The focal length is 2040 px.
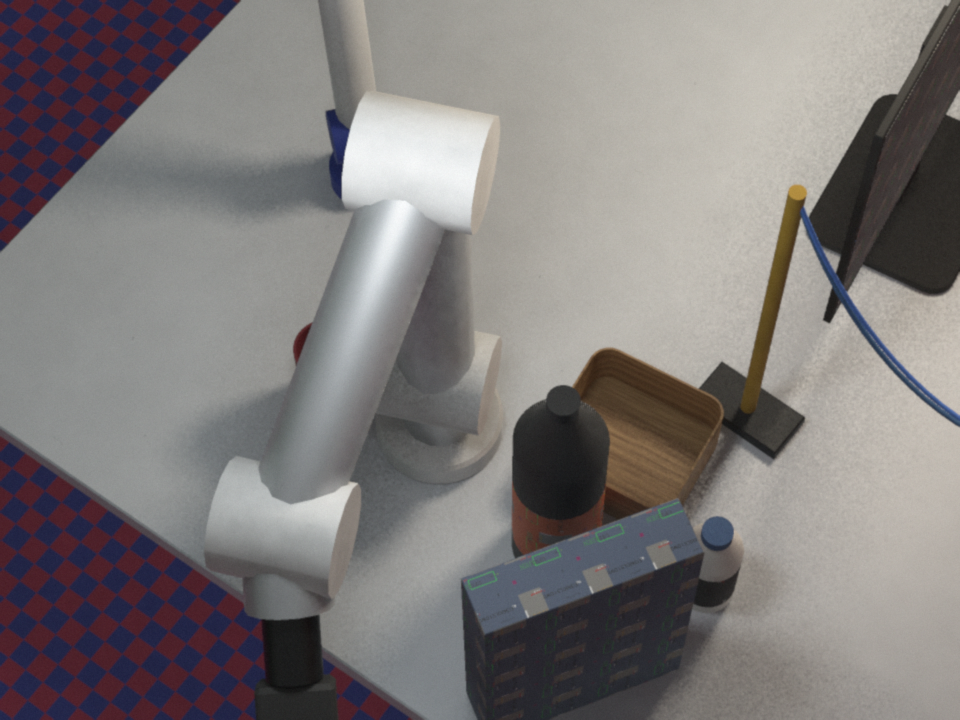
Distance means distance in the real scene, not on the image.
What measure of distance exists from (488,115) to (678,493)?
1.692ft

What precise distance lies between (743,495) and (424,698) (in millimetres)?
385

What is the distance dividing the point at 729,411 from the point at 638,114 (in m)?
0.390

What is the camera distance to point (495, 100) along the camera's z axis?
90.64 inches

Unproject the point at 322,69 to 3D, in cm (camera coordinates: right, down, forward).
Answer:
(-17.9, -33.1, 232.5)

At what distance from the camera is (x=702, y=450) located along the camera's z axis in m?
2.022

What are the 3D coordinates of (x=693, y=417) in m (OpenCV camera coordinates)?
(0.220, 0.059, 2.106)

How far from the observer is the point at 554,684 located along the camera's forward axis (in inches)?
73.69

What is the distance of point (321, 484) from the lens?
66.35 inches

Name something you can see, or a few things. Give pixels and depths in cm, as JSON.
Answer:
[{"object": "monitor", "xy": [894, 155], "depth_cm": 187.7}, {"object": "bottle", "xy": [717, 564], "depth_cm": 191.7}]

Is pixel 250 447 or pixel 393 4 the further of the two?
pixel 393 4

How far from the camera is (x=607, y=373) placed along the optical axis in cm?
212.3

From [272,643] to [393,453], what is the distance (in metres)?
0.377

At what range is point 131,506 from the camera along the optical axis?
6.785 ft

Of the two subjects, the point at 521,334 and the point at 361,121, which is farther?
the point at 521,334

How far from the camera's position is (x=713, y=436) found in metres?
2.036

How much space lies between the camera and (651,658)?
6.288ft

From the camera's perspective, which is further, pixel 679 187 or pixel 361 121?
pixel 679 187
